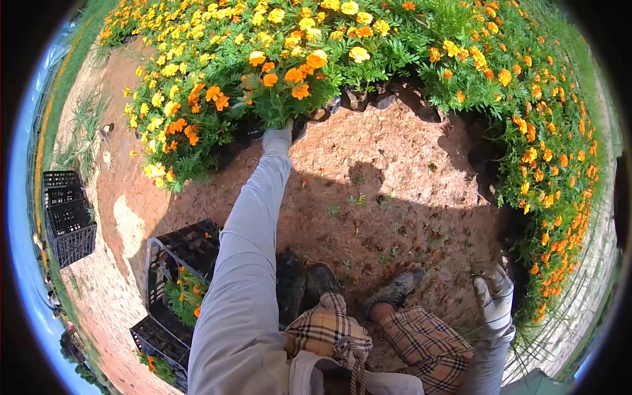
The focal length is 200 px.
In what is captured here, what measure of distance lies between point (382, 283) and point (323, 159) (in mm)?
448

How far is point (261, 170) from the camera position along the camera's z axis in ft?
1.26

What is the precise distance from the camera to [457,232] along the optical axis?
0.58 meters

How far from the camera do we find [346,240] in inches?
24.07

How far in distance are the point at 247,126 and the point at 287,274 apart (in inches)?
18.23

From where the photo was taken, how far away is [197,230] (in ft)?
1.82

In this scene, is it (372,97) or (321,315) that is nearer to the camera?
(321,315)

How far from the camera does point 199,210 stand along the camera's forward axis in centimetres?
64.7

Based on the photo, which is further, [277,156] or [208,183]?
[208,183]

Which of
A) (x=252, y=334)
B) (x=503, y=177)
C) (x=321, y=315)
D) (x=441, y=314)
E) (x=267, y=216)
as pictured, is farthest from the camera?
(x=441, y=314)

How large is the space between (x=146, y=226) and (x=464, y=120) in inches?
55.18

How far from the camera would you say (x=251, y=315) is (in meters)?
0.18

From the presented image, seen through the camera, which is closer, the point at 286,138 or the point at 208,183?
the point at 286,138

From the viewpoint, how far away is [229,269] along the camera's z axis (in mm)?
229

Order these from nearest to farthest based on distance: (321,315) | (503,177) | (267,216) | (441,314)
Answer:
(321,315), (267,216), (503,177), (441,314)

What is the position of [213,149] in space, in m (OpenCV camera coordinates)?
(-0.337, -0.169, 0.569)

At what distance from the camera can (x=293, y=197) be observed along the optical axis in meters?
0.61

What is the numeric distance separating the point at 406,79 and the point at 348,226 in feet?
1.67

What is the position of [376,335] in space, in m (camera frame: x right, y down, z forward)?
(0.221, 0.516, 0.645)

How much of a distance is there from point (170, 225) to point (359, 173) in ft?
2.54

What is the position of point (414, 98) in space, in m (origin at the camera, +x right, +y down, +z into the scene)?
(0.301, -0.333, 0.533)

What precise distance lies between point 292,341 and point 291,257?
0.36 meters

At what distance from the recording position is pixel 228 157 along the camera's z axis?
0.60 meters
